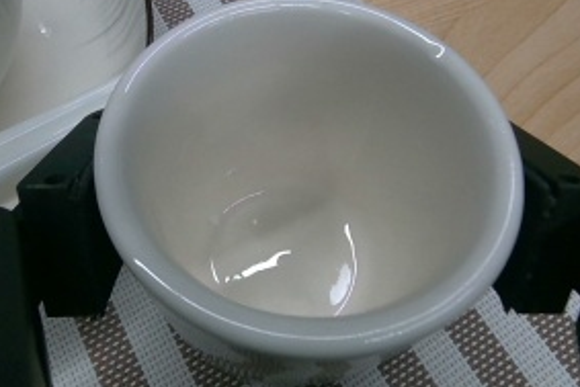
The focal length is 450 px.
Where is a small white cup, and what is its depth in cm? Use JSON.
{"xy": [310, 170], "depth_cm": 12.0}
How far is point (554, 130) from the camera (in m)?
0.15
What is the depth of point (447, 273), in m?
0.07
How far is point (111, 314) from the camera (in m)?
0.13
